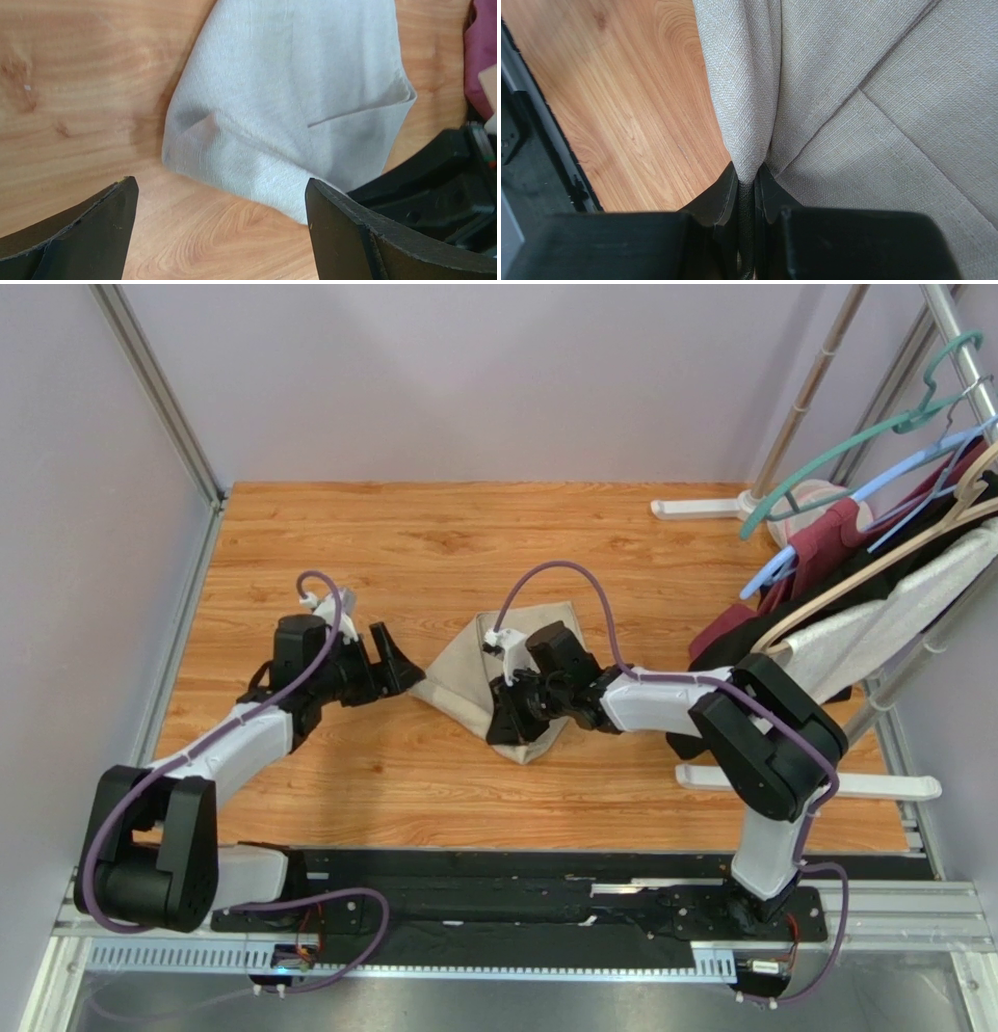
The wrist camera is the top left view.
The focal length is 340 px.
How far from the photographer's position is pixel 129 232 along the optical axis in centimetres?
13.5

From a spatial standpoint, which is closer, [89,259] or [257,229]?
[89,259]

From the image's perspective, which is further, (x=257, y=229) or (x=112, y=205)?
(x=257, y=229)

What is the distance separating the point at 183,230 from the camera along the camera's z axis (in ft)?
0.718

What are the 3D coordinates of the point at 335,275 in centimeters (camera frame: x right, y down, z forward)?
(2.8, 4.4, 11.1)

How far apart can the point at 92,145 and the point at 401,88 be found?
30.4 cm

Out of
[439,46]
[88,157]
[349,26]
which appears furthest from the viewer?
[439,46]

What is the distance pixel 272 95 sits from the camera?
10.19 inches

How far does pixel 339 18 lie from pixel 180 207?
21.4cm

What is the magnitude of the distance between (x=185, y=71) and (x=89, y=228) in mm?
137

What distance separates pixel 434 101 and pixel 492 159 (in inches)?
9.62

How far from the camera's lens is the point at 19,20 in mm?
155

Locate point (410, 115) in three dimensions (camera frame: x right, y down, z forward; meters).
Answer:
(0.179, -0.028, 0.395)

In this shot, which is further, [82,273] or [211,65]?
[211,65]

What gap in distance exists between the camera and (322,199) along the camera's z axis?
5.03 inches

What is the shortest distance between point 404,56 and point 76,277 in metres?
0.383

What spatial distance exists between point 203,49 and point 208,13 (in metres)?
0.024

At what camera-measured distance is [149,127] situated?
0.200 meters

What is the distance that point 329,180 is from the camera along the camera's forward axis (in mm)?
306

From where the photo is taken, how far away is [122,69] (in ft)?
0.617

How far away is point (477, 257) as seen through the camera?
0.247 ft

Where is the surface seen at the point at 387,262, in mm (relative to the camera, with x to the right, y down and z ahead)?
(31, 27, 78)

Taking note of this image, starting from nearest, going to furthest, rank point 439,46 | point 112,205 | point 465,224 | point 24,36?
1. point 112,205
2. point 24,36
3. point 465,224
4. point 439,46
